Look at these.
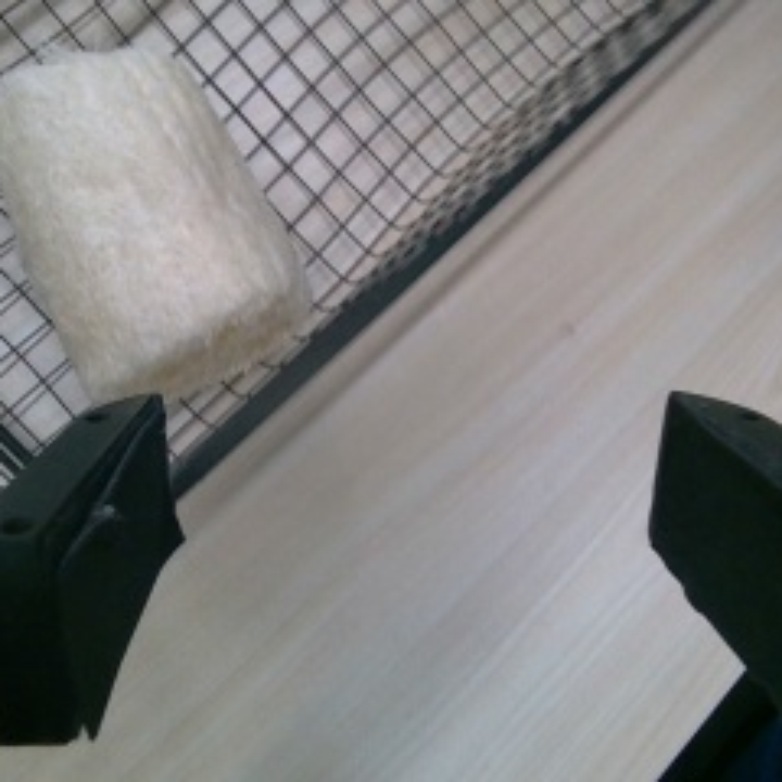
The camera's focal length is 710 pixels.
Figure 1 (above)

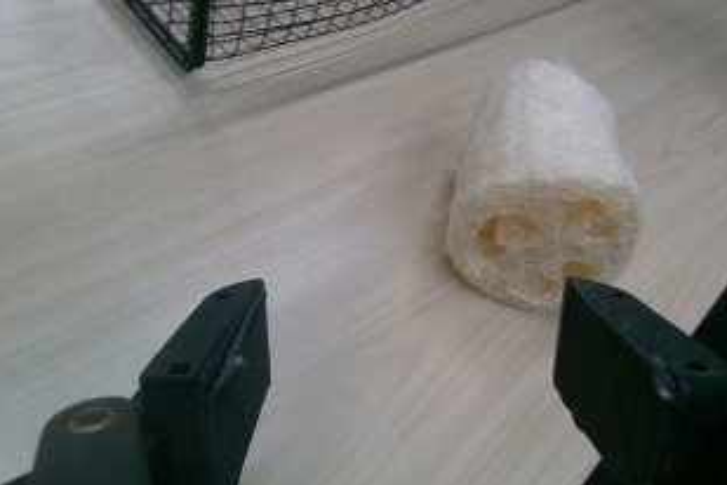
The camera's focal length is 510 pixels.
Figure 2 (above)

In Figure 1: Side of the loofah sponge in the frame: left.
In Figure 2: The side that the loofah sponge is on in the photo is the right.
